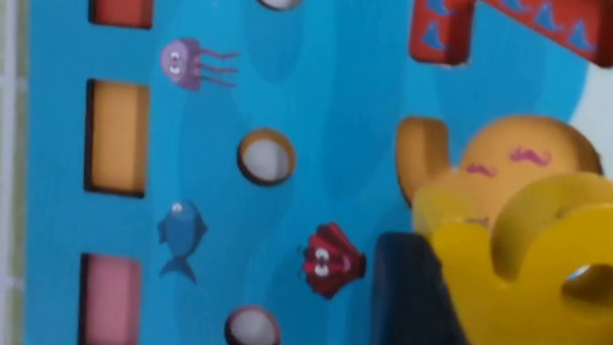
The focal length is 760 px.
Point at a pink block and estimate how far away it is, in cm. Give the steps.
Position in the image: (113, 277)
Edges: (84, 305), (140, 308)
Apparent size = √((140 - 84)² + (308 - 305)²) = 56 px
Physical size ≈ 1.4 cm
Distance from the camera = focal length · physical size / apparent size = 760 · 1.4 / 56 = 19.0 cm
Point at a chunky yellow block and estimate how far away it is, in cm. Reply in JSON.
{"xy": [534, 318], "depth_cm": 11.1}
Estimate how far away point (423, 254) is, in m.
0.106
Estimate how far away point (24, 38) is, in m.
0.182
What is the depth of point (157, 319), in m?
0.176
